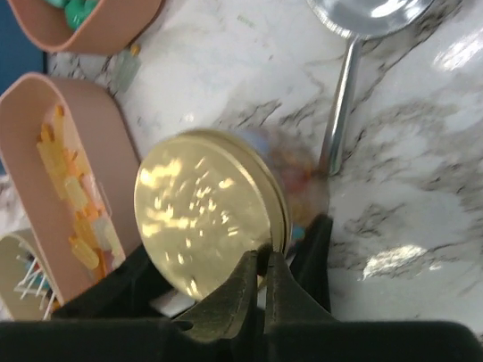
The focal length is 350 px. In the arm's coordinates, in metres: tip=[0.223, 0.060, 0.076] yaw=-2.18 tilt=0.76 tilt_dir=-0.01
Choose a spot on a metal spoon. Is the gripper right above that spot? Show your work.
Metal spoon: at (361, 20)
Going straight down, the gripper lands at: (322, 221)
Error right in the image ≈ 0.026 m
Error up in the image ≈ 0.097 m
Image right, in the arm's axes = (cos(yaw), sin(yaw)) = (cos(-2.18), sin(-2.18)) = (-0.572, -0.820)
Image up, in the arm's axes = (-sin(yaw), cos(yaw)) = (0.820, -0.572)
Move = error right × image right + error up × image up = 0.026 × (-0.572, -0.820) + 0.097 × (0.820, -0.572) = (0.065, -0.077) m
New position = tip + move = (0.223, 0.060) + (0.065, -0.077) = (0.288, -0.017) m
Distance to move = √(0.065² + (-0.077)²) = 0.101 m
Lined up (within 0.02 m)? 0.101 ≥ 0.02, so no
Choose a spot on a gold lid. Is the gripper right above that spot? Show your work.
Gold lid: at (210, 204)
Going straight down, the gripper lands at: (322, 221)
Error right in the image ≈ -0.027 m
Error up in the image ≈ 0.021 m
Image right, in the arm's axes = (cos(yaw), sin(yaw)) = (cos(-2.18), sin(-2.18)) = (-0.572, -0.820)
Image up, in the arm's axes = (-sin(yaw), cos(yaw)) = (0.820, -0.572)
Move = error right × image right + error up × image up = -0.027 × (-0.572, -0.820) + 0.021 × (0.820, -0.572) = (0.033, 0.010) m
New position = tip + move = (0.223, 0.060) + (0.033, 0.010) = (0.256, 0.070) m
Distance to move = √(0.033² + 0.010²) = 0.034 m
Lined up (within 0.02 m)? 0.034 ≥ 0.02, so no
